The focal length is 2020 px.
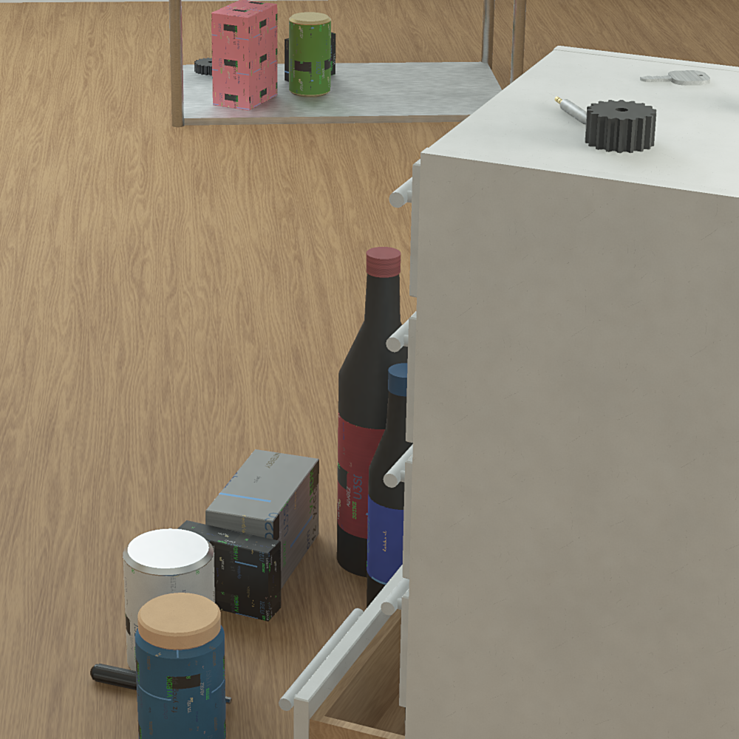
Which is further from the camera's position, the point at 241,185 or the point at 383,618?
the point at 241,185

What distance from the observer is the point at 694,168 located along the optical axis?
4.027ft

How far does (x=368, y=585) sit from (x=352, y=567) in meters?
0.074

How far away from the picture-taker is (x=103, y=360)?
2268 mm

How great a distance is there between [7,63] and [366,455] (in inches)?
70.99

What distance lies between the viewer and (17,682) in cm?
166.7

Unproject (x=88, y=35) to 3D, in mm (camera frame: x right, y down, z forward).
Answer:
(-495, -589, 3556)

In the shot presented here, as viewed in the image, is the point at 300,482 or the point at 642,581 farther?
the point at 300,482

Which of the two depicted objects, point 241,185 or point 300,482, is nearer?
point 300,482

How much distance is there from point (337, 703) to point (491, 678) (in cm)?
16.9

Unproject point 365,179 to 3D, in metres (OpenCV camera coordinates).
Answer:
(-0.006, -0.269, 2.859)

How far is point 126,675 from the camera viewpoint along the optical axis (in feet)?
5.427

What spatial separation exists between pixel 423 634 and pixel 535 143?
349 mm

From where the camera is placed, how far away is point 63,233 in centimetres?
264.0

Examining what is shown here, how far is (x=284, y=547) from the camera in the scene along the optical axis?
1.804 m

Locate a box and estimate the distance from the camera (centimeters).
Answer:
(243,570), 174.9 centimeters

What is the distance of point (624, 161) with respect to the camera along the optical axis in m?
1.237

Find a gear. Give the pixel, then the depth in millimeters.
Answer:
(620, 125), 1245 millimeters

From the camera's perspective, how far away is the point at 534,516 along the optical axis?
1312 millimetres
